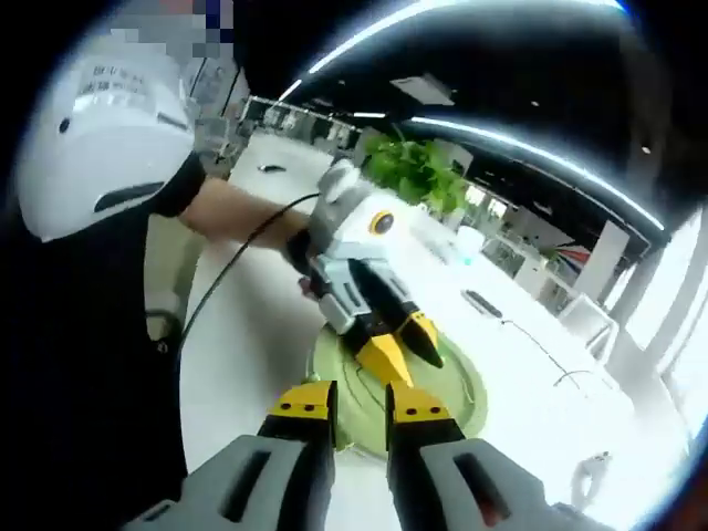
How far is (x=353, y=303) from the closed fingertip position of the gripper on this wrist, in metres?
0.064

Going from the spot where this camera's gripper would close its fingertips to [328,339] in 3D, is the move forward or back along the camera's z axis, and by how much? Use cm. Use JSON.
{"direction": "forward", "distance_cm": 4.7}

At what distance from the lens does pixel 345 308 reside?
17.4 cm

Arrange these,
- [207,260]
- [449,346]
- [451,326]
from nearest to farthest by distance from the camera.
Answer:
1. [449,346]
2. [207,260]
3. [451,326]

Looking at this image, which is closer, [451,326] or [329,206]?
[329,206]

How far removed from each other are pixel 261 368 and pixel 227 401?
0.052 m

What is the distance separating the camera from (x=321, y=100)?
4318mm

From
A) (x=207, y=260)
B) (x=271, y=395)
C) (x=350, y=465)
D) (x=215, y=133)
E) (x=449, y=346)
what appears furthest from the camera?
(x=215, y=133)

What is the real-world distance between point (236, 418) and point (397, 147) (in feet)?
2.177

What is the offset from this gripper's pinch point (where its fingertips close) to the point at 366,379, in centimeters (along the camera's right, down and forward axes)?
(-1.1, 2.4, 3.3)

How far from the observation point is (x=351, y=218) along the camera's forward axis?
18.6 centimetres

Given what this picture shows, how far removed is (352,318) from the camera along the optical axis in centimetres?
17.2

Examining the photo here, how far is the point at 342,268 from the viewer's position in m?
0.202

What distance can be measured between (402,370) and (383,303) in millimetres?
83

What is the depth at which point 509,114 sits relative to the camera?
7.785 feet

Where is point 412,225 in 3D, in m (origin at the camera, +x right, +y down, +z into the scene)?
(0.207, -0.214, 1.027)

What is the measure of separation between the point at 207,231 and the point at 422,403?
0.349 metres

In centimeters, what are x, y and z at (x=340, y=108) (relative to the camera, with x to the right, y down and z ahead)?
(-60.3, -383.9, 450.2)

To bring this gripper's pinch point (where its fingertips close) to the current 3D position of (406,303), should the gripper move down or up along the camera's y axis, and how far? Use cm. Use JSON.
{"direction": "up", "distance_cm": 2.6}

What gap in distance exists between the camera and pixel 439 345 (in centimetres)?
23.0

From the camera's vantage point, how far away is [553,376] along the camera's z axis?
1.313 feet

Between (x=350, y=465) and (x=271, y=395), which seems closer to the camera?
(x=350, y=465)

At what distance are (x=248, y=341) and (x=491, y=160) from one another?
5578 millimetres

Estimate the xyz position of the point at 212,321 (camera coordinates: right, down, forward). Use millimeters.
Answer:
(-168, 53, 215)

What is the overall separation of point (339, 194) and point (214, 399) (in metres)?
0.212

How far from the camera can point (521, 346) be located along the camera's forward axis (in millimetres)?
465

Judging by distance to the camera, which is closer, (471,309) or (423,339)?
(423,339)
